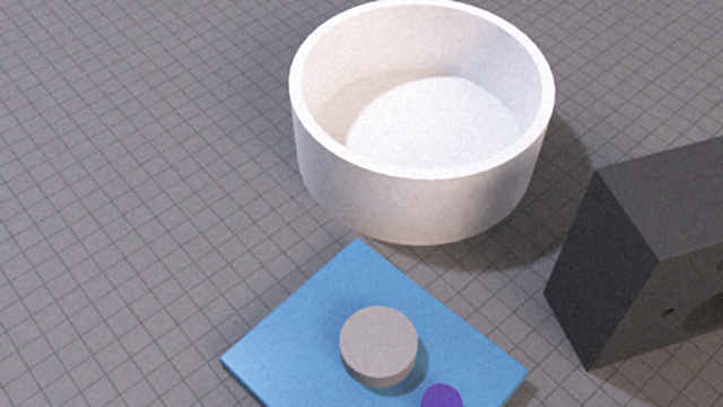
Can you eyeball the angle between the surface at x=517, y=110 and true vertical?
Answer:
1°.
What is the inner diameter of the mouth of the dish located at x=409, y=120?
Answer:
10.5cm.
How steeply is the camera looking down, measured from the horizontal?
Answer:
52°.
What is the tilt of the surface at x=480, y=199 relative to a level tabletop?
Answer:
90°.
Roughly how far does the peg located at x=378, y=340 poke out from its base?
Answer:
0.9cm.
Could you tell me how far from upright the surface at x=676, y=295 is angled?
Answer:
0°.
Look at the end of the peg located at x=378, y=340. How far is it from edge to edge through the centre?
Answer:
2.9cm.
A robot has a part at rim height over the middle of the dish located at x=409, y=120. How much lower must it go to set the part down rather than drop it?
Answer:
4.1cm.
